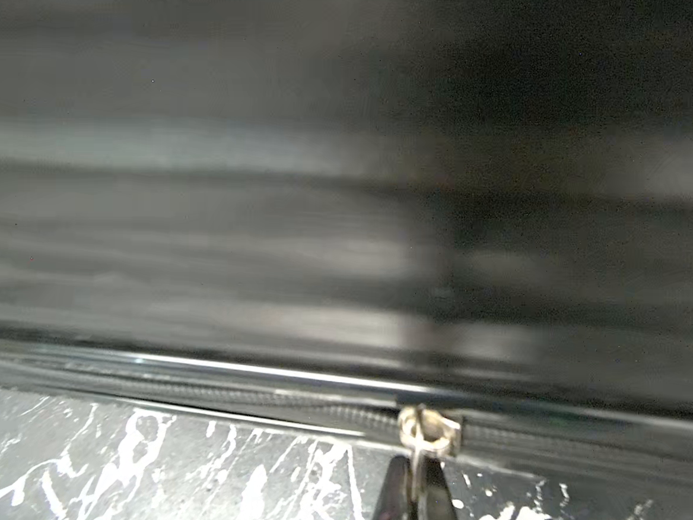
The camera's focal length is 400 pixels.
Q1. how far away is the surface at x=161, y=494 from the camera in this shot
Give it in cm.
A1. 20.9 centimeters.

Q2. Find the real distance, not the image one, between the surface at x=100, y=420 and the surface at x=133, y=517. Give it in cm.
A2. 5.4 centimeters.

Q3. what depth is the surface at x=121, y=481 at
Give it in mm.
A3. 218 millimeters.

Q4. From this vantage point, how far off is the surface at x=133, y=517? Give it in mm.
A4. 207 millimeters.

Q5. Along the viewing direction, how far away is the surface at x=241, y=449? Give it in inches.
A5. 8.1 inches.

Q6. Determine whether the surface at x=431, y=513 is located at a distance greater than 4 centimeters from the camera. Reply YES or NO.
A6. YES.

